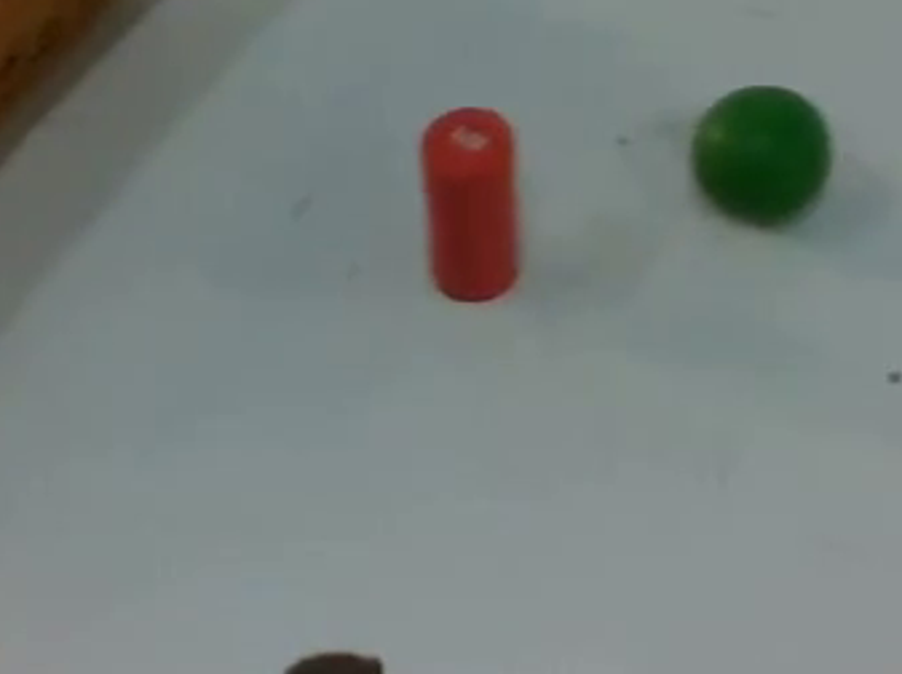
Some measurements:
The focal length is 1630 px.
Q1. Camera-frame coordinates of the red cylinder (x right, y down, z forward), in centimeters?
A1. [0.4, -5.2, 48.3]

